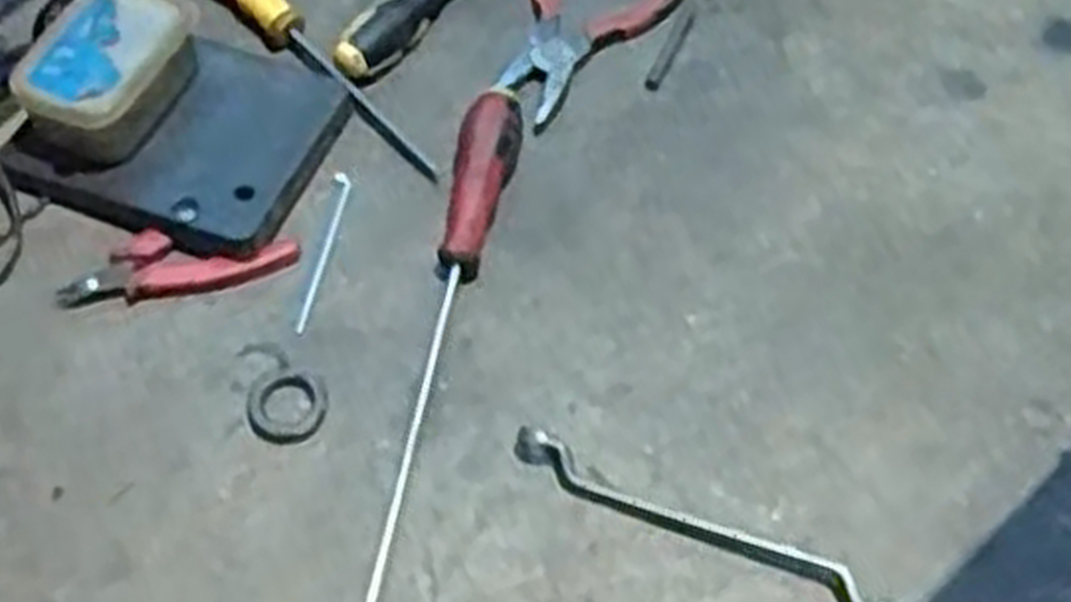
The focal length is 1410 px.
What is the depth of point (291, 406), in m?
0.711
